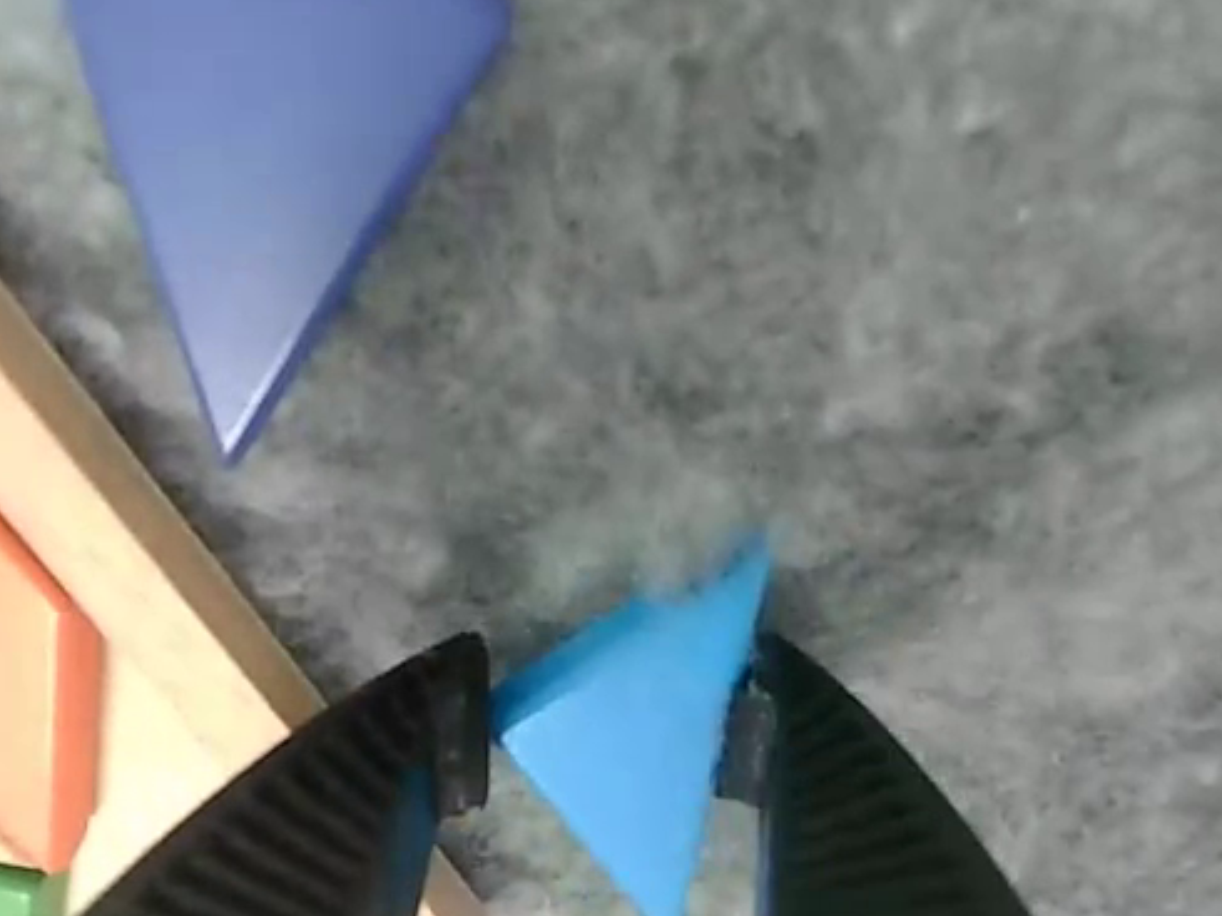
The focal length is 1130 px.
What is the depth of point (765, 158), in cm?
9.8
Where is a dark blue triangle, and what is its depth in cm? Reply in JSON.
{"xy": [265, 108], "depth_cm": 9.0}
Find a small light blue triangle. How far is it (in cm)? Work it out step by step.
Position in the image: (638, 718)
Edge pixels: (506, 680), (725, 738)
Size in pixels = √((725 - 506)² + (738 - 680)²) = 227 px
Actual size ≈ 2.4 cm
Distance from the camera = focal length × actual size / size in pixels = 1130 × 2.4 / 227 = 11.9 cm
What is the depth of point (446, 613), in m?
0.12
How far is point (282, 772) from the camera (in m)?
0.10
